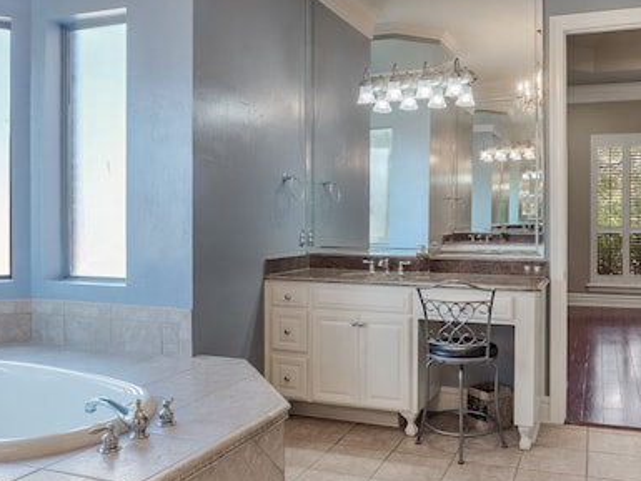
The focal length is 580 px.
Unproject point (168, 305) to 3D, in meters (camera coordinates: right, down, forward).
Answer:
(-0.73, 0.31, 2.99)

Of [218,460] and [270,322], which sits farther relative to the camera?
[270,322]

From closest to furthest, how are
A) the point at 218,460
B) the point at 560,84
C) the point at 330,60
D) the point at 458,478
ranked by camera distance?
the point at 218,460
the point at 458,478
the point at 560,84
the point at 330,60

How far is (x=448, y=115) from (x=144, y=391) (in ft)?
8.01

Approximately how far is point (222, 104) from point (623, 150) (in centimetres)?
576

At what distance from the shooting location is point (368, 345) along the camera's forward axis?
3.30 meters

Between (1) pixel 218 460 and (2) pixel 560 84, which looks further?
(2) pixel 560 84

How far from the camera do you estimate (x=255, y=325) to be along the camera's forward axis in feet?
11.4

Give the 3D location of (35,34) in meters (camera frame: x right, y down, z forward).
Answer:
(-1.53, -1.13, 3.30)

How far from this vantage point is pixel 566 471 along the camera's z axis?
8.94 ft

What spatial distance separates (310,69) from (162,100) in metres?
1.28

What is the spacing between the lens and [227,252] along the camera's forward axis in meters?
3.20

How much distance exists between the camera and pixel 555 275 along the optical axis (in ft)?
10.8

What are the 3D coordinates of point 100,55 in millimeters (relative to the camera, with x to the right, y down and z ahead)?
(-1187, -1015, 3275)

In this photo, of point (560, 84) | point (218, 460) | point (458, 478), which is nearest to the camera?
point (218, 460)

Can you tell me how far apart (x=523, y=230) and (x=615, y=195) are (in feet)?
14.3

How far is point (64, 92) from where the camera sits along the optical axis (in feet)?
11.1

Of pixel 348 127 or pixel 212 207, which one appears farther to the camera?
pixel 348 127

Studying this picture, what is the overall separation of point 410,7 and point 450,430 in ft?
8.70

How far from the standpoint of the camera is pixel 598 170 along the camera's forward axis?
7034mm

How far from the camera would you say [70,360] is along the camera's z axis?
290 centimetres

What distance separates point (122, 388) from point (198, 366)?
39 centimetres

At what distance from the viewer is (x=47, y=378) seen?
267cm
